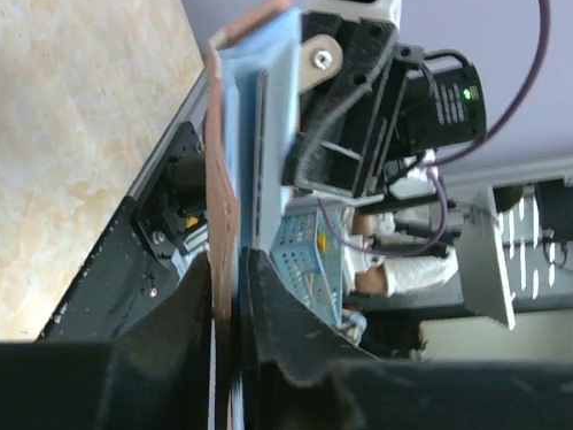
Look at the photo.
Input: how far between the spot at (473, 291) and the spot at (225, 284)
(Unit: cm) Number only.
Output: 115.1
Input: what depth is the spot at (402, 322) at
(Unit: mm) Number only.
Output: 5528
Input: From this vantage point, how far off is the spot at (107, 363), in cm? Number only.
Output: 3.5
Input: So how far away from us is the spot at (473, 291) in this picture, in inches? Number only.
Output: 45.8
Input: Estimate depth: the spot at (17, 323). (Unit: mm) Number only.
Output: 300
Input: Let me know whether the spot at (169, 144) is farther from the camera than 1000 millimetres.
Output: Nope
